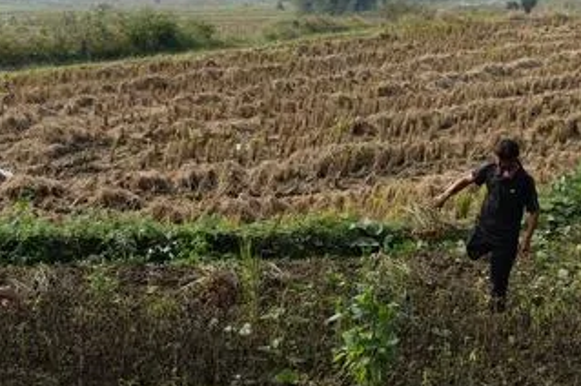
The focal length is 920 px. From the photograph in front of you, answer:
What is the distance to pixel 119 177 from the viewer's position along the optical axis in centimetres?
1248

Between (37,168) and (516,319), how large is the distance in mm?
8268

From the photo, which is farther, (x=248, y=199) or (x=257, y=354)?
(x=248, y=199)

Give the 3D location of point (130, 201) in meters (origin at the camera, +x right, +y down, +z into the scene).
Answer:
(-2.00, 0.10, 11.41)

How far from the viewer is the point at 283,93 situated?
18834 millimetres

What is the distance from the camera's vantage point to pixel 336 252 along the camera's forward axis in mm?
8992

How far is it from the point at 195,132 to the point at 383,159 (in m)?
3.25

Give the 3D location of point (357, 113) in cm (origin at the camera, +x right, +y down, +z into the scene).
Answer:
(123, -145, 1695)

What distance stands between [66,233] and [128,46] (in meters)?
18.2

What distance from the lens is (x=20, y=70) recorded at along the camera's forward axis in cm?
2283

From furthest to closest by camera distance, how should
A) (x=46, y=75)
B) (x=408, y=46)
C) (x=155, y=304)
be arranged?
1. (x=408, y=46)
2. (x=46, y=75)
3. (x=155, y=304)

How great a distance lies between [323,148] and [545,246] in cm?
534

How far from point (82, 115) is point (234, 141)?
3.46 m

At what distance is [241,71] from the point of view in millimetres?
20986

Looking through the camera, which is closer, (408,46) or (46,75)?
(46,75)

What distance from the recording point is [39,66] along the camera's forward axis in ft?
78.0

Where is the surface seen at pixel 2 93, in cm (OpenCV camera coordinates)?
(-576, -199, 1814)

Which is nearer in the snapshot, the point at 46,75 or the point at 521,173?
the point at 521,173

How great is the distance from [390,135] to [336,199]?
421 cm

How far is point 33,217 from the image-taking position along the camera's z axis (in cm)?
975

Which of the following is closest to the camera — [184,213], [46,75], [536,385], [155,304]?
[536,385]

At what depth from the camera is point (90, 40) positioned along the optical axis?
1001 inches

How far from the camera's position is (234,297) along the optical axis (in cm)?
740
